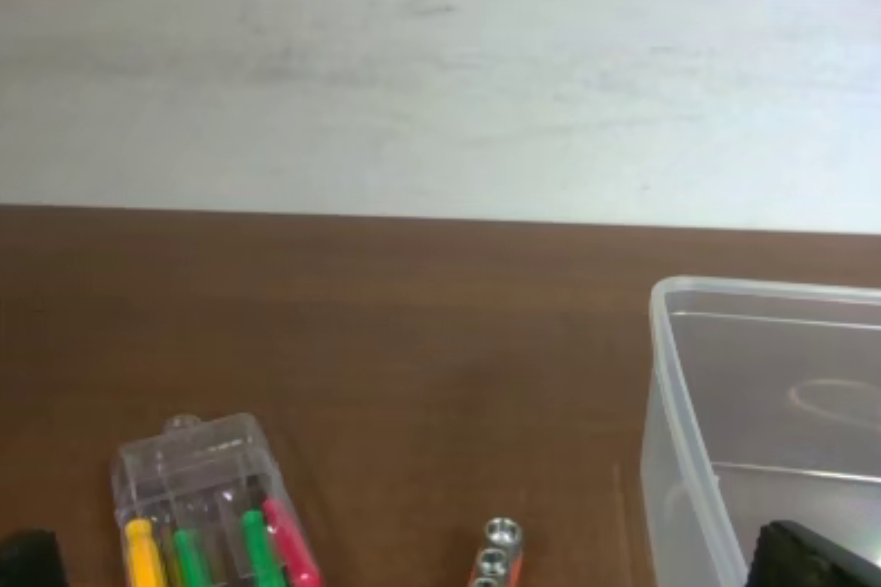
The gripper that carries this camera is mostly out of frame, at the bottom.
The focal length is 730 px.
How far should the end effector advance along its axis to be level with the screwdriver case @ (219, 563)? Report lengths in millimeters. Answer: 153 millimeters
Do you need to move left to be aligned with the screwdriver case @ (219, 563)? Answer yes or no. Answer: yes
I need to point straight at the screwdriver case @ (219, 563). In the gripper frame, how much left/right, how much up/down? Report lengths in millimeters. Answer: left: 80 millimeters and down: 156 millimeters
